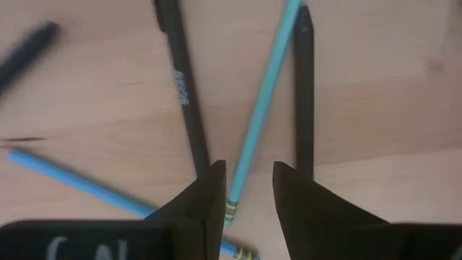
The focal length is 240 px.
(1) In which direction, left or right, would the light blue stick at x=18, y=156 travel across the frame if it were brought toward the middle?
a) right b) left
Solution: a
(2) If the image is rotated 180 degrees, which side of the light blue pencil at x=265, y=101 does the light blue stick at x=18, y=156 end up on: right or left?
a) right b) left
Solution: a
